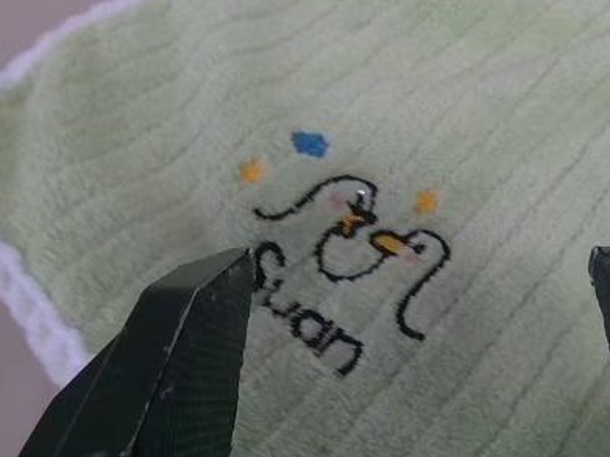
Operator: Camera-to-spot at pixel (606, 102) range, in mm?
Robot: ~170 mm
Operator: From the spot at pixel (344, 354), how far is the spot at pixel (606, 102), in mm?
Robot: ~107 mm
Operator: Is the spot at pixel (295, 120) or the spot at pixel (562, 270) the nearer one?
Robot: the spot at pixel (562, 270)
